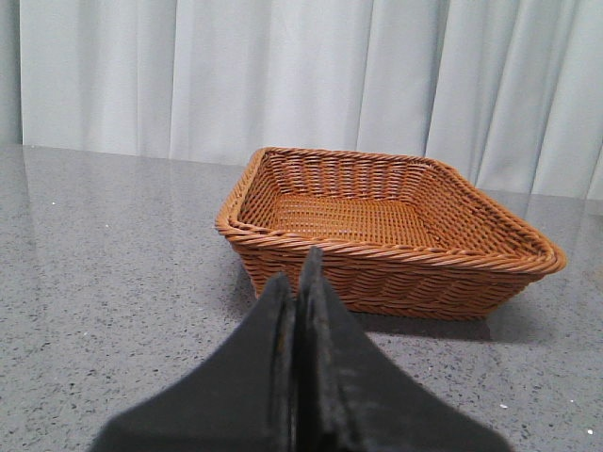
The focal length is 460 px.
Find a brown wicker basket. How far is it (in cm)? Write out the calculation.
Pixel: (428, 261)
Opposite edges: (218, 217), (562, 251)
Size in the image = √((562 - 218)² + (251 - 217)²) = 346 px
Physical size ≈ 23.8 cm
Distance from the camera = focal length · physical size / size in the image = 460 · 23.8 / 346 = 31.6 cm
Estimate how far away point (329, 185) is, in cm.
60.9
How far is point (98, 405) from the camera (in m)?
0.236
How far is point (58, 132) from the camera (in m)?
0.793
